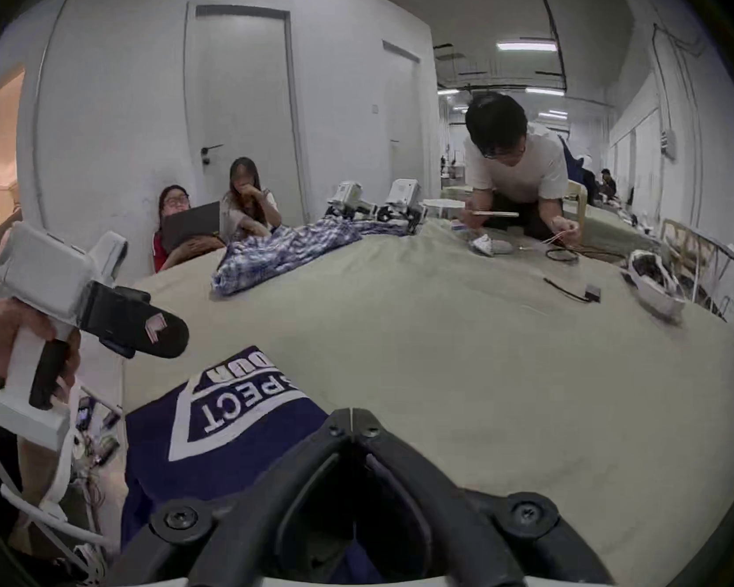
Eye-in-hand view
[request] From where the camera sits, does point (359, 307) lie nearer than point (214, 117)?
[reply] Yes
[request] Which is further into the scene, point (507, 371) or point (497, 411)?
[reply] Point (507, 371)
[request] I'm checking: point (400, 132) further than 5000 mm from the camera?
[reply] No
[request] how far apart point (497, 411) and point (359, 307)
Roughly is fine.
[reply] 268 mm
